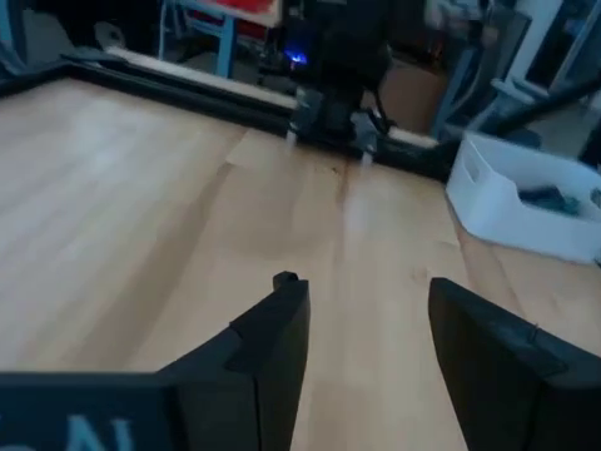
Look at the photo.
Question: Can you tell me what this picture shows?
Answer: A black gripper is held over a mostly bare light wooden table, with a white bin on the right and blurry equipment behind the far edge.

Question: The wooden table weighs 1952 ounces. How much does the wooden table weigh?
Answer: The wooden table weighs 1952 ounces.

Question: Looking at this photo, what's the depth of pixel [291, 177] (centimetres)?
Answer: 48.0cm, roughly.

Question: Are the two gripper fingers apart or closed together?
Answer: Apart

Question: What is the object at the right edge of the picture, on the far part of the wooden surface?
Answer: A white bin

